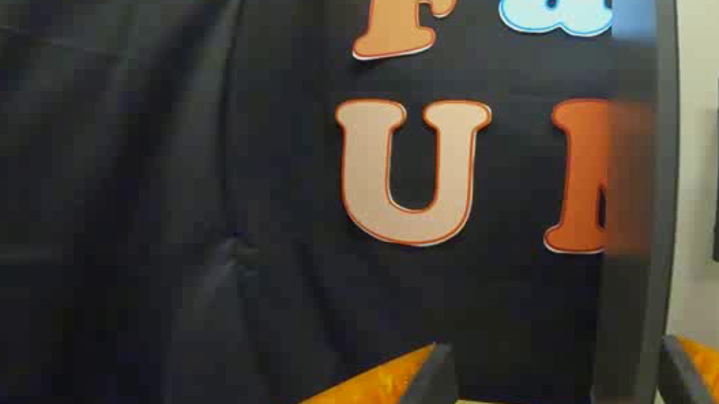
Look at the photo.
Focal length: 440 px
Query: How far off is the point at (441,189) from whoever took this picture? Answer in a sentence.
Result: It's 804 mm away.
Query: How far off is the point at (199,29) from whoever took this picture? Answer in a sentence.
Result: It's 891 mm away.
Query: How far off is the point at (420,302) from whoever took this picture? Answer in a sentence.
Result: It's 847 mm away.
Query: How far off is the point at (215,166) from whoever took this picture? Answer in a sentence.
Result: It's 959 mm away.
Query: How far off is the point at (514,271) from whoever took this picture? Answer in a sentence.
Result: It's 750 mm away.
